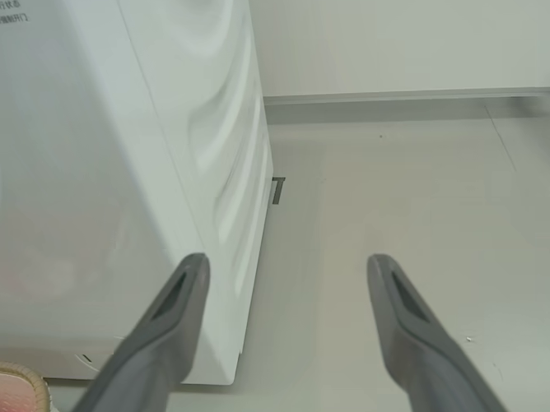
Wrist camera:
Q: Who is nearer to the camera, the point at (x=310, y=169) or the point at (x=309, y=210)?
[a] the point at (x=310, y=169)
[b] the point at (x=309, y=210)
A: [b] the point at (x=309, y=210)
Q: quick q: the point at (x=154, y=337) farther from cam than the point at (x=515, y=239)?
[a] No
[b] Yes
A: [a] No
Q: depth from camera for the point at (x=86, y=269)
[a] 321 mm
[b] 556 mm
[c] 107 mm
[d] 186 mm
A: [a] 321 mm
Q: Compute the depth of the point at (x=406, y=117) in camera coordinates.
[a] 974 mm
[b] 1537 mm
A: [a] 974 mm
